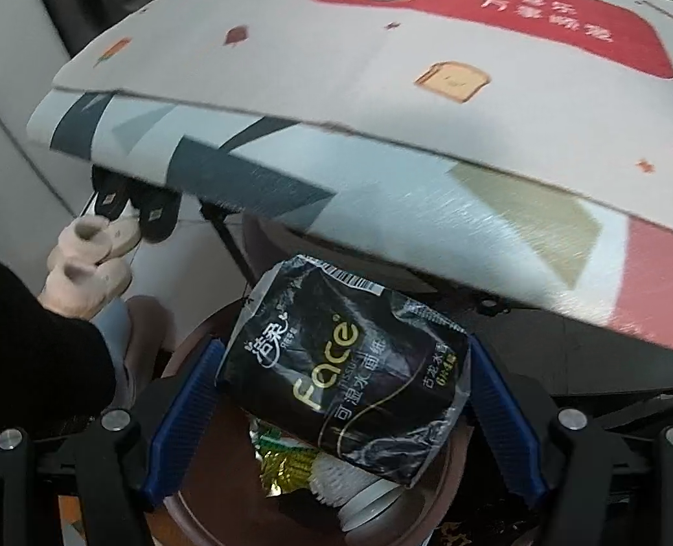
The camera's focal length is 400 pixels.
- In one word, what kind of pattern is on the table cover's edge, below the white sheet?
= Geometric
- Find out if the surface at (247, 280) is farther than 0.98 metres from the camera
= No.
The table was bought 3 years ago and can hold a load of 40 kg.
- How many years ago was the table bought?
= The table was bought 3 years ago.
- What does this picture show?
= A gripper holds a crumpled black tissue packet over a brown bin with rubbish in it, beside a table with a patterned cover.
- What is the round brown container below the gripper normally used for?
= It is normally used for holding rubbish.
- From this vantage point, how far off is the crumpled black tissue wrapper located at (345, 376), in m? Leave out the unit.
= 0.101
